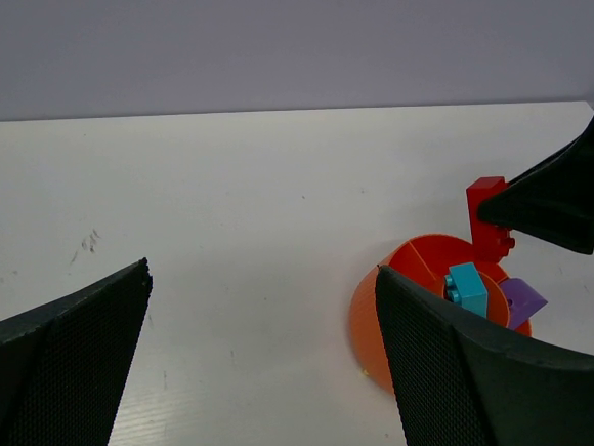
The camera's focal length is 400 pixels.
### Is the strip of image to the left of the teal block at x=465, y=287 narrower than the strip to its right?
no

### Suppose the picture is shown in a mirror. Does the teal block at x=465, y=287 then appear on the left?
yes

